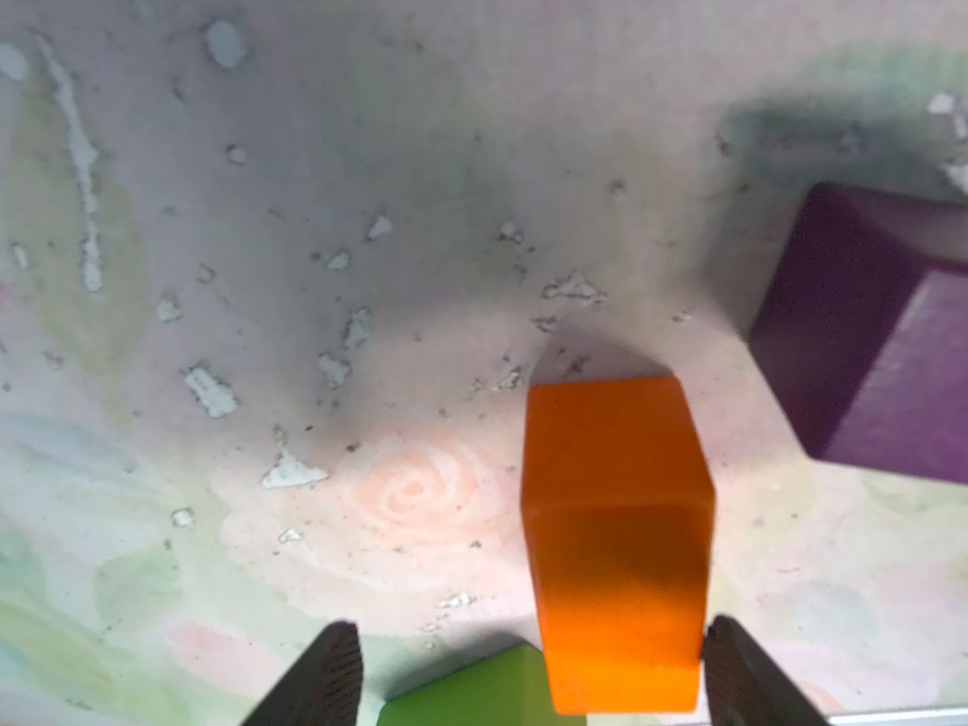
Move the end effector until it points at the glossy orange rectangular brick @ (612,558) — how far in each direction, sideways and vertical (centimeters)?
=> Right: 1.2 centimetres; up: 1.9 centimetres
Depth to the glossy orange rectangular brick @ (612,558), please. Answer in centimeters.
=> 8.3 centimetres
